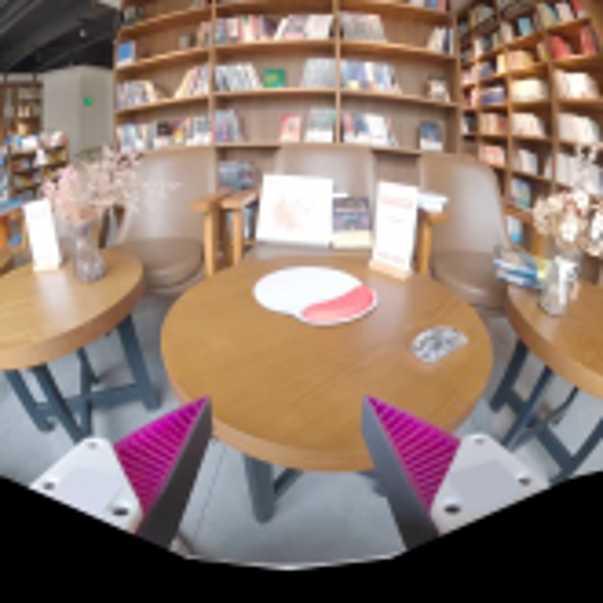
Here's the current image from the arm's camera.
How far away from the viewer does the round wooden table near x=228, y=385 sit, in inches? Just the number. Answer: 16.6
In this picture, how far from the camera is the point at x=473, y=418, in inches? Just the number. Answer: 39.7
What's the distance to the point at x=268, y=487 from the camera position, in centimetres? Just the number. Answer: 61.6
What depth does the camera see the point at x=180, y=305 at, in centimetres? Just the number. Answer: 60.8
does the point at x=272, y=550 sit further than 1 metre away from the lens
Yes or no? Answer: no
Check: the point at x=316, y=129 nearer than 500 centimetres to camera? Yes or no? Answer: yes
